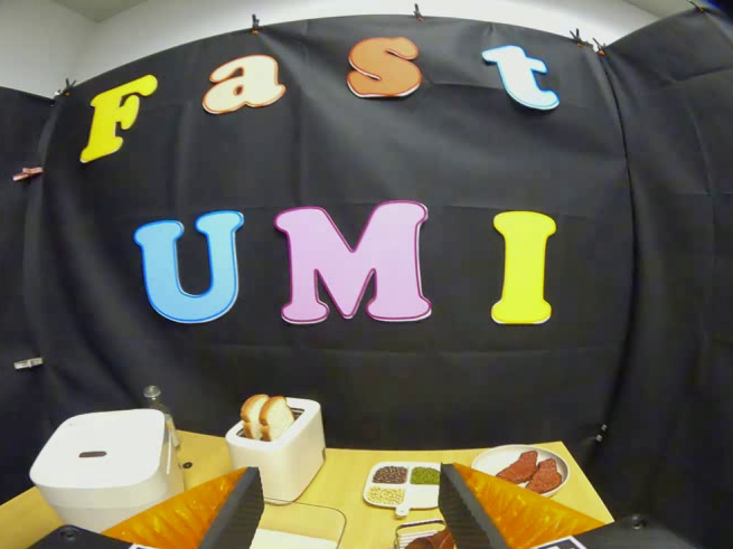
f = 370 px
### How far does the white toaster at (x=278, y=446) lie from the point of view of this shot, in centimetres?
51.9 cm

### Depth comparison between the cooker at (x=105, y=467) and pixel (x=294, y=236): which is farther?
pixel (x=294, y=236)

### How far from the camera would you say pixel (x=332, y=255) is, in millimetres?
821 mm

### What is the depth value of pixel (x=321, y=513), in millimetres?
478 mm

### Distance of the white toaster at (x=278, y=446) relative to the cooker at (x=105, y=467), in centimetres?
29.5 cm

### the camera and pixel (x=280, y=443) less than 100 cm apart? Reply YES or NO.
YES

